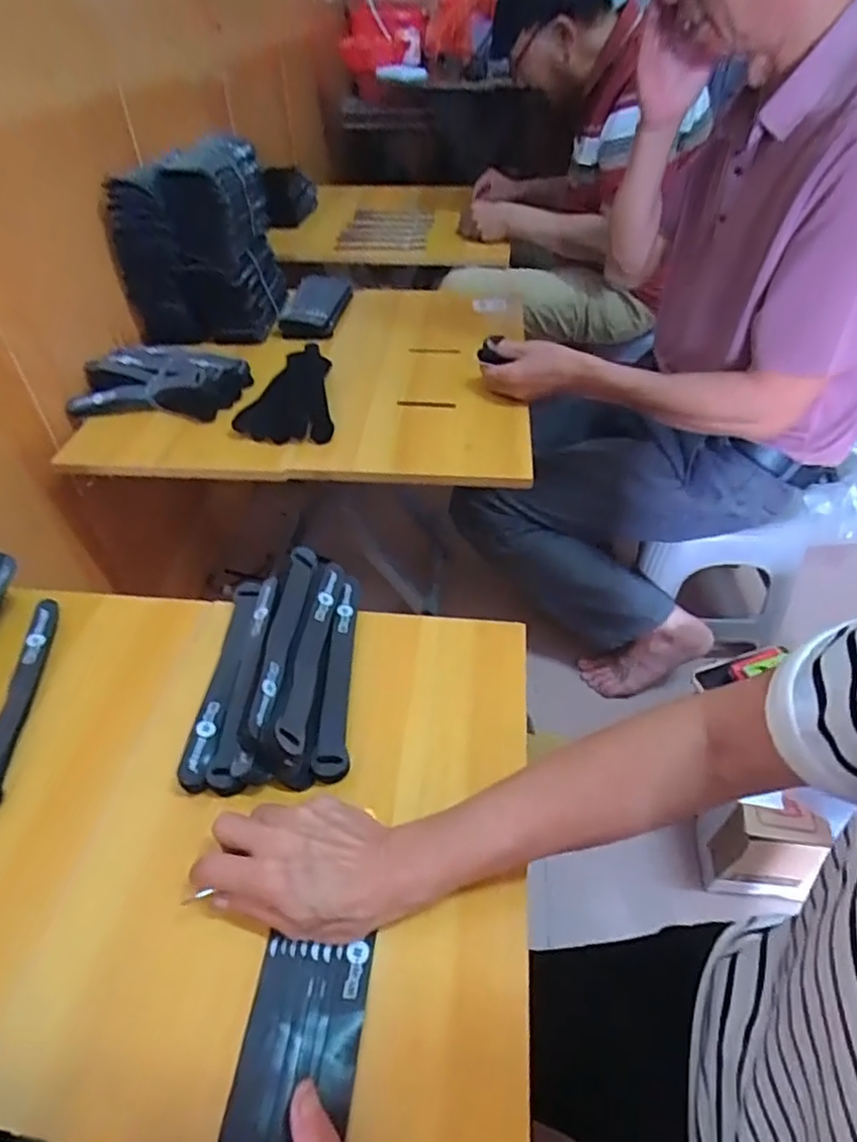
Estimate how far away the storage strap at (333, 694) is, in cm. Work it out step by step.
Edge pixels: (346, 578), (334, 784)
Actual size ≈ 17.2 cm
Apparent size = √((346 - 334)² + (784 - 578)²) = 206 px
Focal length ≈ 620 px
Distance from the camera = focal length × actual size / apparent size = 620 × 17.2 / 206 = 51.8 cm
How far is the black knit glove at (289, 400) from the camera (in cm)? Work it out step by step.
Edge pixels: (232, 424), (334, 424)
Actual size ≈ 13.6 cm
Apparent size = 334 - 232 = 102 px
Distance from the camera = focal length × actual size / apparent size = 620 × 13.6 / 102 = 82.7 cm
